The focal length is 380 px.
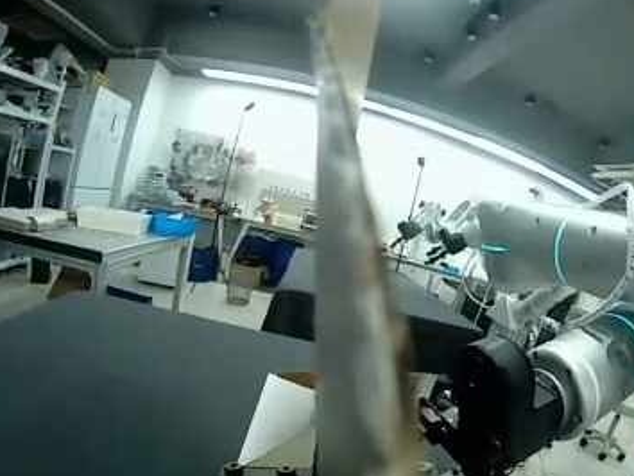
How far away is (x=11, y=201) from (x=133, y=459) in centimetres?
325.4

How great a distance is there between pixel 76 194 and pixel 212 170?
6.078 ft

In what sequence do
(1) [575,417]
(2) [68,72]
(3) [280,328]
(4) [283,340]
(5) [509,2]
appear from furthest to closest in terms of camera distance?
(2) [68,72]
(5) [509,2]
(3) [280,328]
(4) [283,340]
(1) [575,417]

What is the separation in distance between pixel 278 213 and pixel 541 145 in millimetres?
3644

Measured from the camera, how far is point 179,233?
1863 millimetres

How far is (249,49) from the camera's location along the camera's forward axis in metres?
4.067

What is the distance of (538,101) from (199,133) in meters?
4.322

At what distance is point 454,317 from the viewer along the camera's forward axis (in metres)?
1.306

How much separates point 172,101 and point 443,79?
11.107ft

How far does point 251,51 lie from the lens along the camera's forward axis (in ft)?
13.360

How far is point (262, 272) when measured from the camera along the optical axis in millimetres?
4027

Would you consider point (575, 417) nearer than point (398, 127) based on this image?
Yes

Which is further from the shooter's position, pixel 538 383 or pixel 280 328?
pixel 280 328

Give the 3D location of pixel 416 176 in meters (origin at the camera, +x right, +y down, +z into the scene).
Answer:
(1.296, -0.841, 4.825)

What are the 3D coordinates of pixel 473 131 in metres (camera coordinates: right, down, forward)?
(1.946, -1.411, 4.363)

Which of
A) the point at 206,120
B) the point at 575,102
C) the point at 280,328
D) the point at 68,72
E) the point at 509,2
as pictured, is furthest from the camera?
the point at 206,120

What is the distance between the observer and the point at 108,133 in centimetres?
350.5

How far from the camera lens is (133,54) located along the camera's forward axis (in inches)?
149.52

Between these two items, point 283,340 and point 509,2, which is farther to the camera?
point 509,2

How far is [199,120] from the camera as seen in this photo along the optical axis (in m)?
4.631

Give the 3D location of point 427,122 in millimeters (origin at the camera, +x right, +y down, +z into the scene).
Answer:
(1414, -1554, 4651)

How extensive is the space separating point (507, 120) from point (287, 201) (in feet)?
10.031

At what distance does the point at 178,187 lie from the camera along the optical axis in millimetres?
4601
